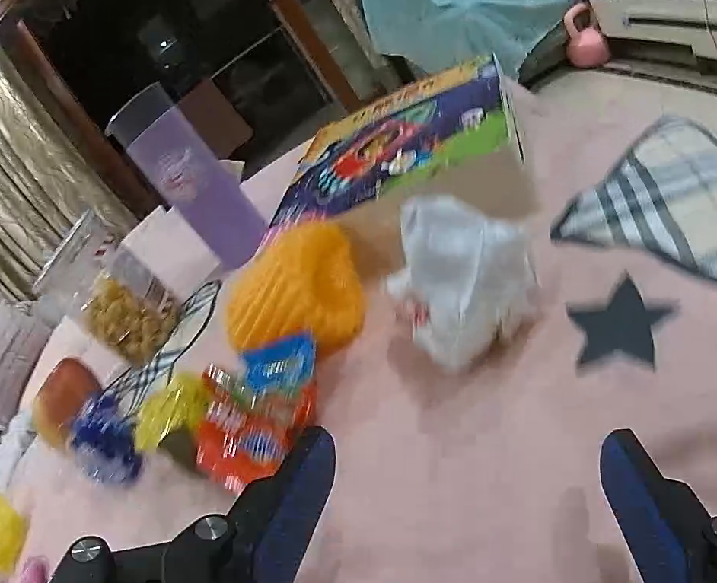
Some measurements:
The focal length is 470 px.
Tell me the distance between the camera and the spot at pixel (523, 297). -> 18.1 cm.
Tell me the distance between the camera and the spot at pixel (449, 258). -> 17.2 cm.
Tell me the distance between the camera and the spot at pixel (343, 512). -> 17.7 cm.
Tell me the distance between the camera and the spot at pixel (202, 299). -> 44.6 cm.
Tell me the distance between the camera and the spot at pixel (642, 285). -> 16.3 cm.
